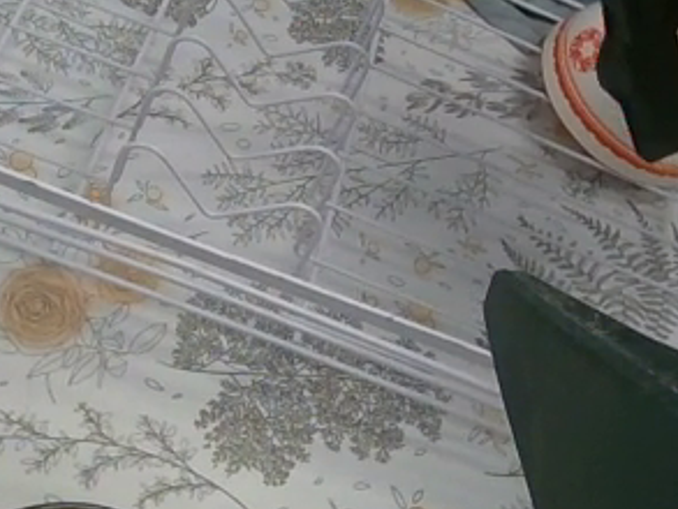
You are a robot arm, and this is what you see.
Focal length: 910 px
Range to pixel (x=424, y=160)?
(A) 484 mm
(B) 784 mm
A
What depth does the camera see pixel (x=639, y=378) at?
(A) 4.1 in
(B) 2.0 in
A
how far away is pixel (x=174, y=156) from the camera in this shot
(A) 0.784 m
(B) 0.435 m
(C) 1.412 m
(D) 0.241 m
B
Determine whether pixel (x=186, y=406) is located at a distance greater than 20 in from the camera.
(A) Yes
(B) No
B
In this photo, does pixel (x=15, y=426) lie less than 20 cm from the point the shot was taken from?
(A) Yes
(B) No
B
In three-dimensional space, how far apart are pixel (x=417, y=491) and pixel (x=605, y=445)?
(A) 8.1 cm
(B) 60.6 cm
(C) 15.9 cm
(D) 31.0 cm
D
